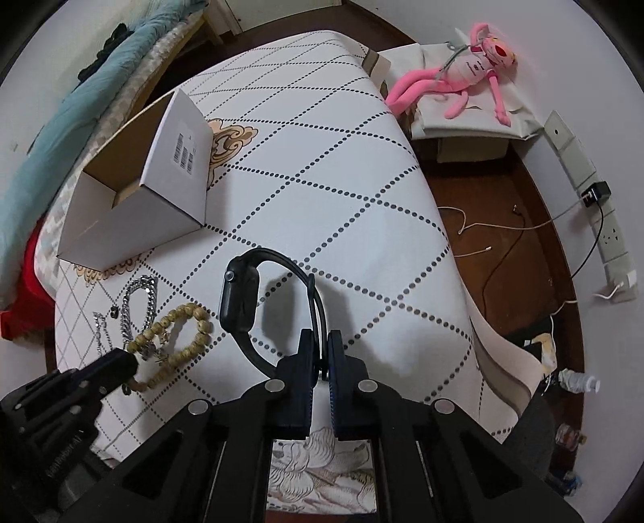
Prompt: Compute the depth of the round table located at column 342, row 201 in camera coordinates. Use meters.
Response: 0.162 m

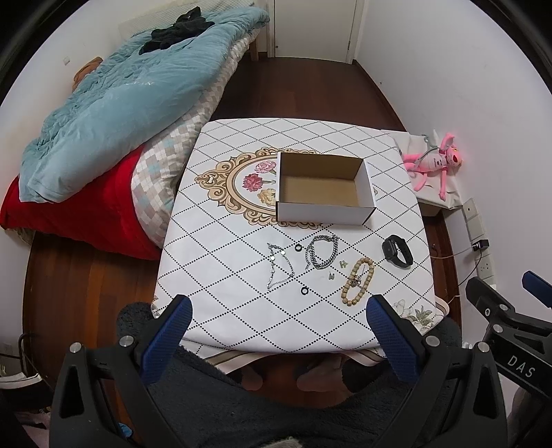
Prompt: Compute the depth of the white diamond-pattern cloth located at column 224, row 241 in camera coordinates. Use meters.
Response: 0.392 m

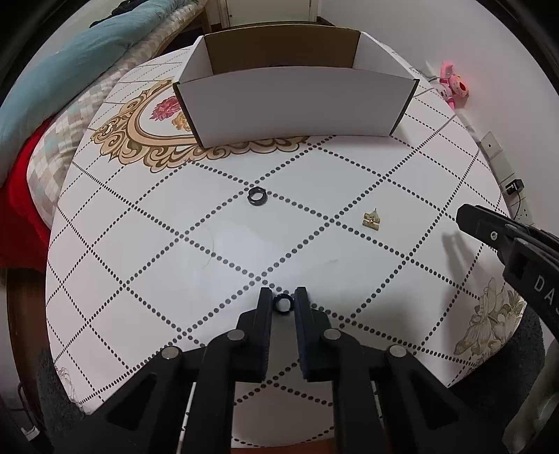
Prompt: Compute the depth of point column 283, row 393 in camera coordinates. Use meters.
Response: 0.109 m

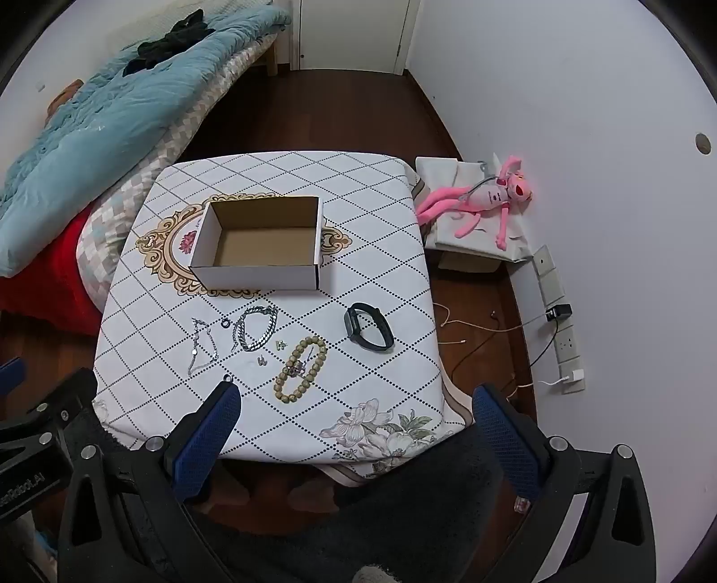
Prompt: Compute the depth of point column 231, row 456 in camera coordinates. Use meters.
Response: 0.299 m

